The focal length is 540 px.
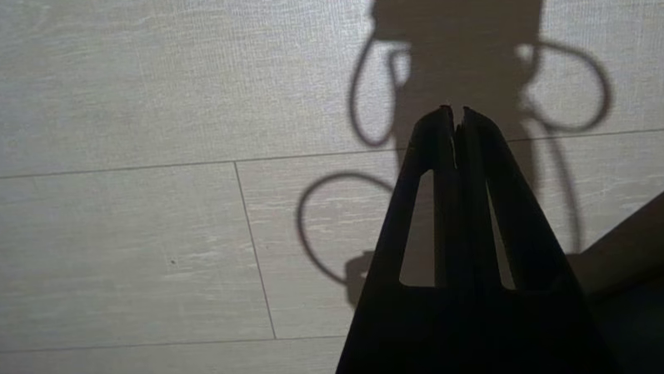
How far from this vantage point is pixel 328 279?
52.0 centimetres

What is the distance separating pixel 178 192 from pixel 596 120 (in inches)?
14.31

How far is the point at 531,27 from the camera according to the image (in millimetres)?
393

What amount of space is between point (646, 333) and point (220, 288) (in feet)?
1.23

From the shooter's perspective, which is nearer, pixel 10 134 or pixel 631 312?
pixel 631 312

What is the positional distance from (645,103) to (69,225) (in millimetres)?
518

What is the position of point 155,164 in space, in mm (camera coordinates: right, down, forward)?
(-150, -21, 494)

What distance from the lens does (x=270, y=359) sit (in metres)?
0.57

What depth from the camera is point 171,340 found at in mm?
583

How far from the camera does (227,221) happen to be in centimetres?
50.8

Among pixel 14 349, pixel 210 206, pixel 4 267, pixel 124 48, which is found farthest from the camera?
pixel 14 349

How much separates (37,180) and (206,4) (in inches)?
9.10

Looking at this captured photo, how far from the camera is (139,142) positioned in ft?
1.60

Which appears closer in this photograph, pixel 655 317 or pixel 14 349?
pixel 655 317

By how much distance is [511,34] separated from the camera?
398 mm

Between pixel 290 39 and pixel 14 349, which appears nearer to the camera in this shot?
pixel 290 39

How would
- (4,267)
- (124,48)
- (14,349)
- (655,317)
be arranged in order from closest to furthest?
(655,317), (124,48), (4,267), (14,349)

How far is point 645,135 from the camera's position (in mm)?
414

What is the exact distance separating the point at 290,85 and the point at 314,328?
9.63 inches

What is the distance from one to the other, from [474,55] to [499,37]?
2.3cm

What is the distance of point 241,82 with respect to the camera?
448 millimetres

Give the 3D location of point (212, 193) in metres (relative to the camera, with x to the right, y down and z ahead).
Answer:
(-0.103, 0.005, 0.498)

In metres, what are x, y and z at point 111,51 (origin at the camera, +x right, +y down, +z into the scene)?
(-0.175, -0.110, 0.455)
